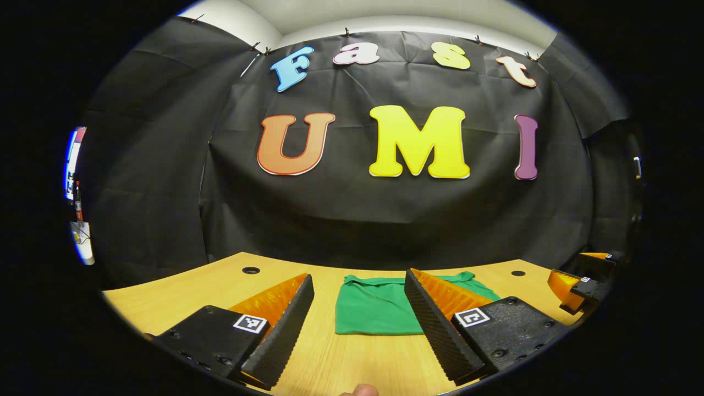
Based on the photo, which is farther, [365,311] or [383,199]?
[383,199]

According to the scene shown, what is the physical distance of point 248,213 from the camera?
56.4 centimetres

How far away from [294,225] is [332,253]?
0.162 metres

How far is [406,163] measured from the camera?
52.4 centimetres

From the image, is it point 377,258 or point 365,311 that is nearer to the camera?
point 365,311

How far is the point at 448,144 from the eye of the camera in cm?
48.4

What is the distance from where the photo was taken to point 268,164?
1.862 ft

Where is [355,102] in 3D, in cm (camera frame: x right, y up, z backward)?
(1.8, 42.6, -57.2)

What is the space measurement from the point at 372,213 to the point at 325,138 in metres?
0.330

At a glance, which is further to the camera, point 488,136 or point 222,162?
point 222,162

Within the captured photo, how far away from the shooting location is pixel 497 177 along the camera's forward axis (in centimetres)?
43.6

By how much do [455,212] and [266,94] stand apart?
36.89 inches

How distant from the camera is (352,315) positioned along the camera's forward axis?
0.858 feet

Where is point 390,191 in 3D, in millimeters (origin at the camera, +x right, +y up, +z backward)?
(120, 34, -526)

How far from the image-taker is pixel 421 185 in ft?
1.661

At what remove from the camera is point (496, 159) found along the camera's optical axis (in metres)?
0.435

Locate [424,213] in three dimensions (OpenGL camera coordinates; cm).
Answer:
(22.0, -4.2, -49.1)

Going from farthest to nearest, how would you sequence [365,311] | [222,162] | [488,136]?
[222,162]
[488,136]
[365,311]

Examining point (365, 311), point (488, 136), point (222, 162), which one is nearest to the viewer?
point (365, 311)

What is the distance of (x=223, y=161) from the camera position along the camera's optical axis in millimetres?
550

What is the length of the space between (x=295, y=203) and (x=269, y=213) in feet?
0.345

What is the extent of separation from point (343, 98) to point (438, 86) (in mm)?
392

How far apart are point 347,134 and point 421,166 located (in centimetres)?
27.5
